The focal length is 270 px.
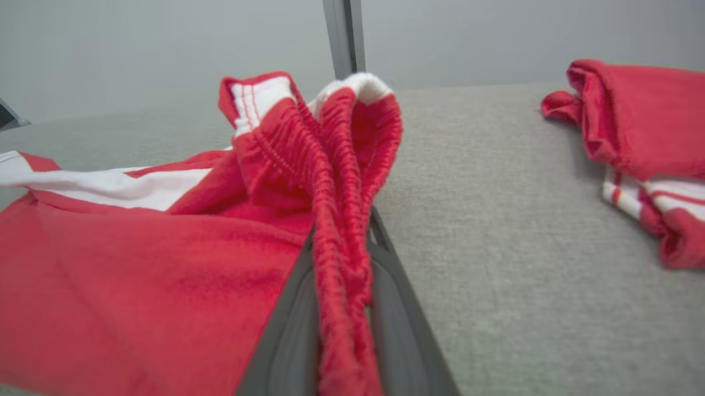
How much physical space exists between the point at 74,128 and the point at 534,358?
19.27 inches

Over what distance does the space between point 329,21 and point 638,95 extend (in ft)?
1.520

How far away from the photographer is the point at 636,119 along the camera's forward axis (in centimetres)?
14.8

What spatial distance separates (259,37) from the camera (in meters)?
0.517

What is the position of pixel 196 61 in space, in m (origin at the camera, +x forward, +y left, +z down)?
(0.568, 0.331, -0.282)

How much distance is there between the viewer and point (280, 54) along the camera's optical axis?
53.4cm

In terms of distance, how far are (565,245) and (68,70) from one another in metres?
0.990

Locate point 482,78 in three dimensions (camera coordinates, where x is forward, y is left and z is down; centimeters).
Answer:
(51.2, -25.0, -22.1)

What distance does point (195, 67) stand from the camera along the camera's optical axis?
57.8 cm

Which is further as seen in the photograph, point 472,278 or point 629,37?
point 629,37

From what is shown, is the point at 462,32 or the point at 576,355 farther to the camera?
the point at 462,32

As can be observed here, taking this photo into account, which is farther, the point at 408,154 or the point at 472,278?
the point at 408,154

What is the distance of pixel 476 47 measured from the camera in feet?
1.567

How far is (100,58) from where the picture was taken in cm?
59.1

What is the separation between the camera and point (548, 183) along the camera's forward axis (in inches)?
6.05

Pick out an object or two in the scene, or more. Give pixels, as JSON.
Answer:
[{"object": "gathered waistband", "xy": [341, 220]}]

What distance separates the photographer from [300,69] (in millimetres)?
551

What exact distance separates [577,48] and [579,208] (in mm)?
488
